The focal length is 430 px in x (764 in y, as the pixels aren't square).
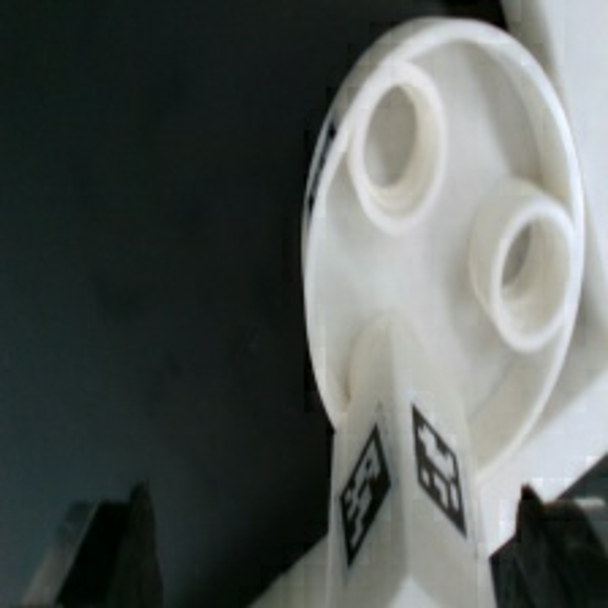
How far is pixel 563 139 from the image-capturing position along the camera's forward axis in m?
0.144

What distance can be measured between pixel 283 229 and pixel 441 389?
0.235 feet

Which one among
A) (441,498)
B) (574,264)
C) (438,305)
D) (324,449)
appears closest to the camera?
(441,498)

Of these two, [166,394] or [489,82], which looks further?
[166,394]

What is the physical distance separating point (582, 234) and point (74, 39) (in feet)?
0.621

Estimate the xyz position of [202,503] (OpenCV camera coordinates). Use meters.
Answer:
(-0.050, 0.054, 0.203)

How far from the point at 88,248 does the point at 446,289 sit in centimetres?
14.7

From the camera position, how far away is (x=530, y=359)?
171mm

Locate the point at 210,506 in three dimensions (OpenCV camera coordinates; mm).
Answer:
(-46, 55, 203)

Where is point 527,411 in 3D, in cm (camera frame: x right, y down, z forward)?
(8.5, 2.4, 16.6)

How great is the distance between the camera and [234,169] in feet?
0.565

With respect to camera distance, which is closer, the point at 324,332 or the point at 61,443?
the point at 324,332

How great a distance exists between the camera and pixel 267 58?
0.164 m

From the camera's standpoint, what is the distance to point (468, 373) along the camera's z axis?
0.594 feet

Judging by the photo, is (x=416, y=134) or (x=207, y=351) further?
(x=207, y=351)

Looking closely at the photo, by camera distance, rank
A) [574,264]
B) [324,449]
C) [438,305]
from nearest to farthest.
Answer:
[574,264], [438,305], [324,449]

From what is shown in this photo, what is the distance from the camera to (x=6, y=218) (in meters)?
0.175

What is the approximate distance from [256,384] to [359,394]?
0.054 m

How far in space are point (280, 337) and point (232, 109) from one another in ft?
0.189

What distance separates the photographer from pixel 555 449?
0.555ft

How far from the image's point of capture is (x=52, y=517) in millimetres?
203

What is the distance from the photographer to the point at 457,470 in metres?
0.138

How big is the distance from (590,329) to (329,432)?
0.110m
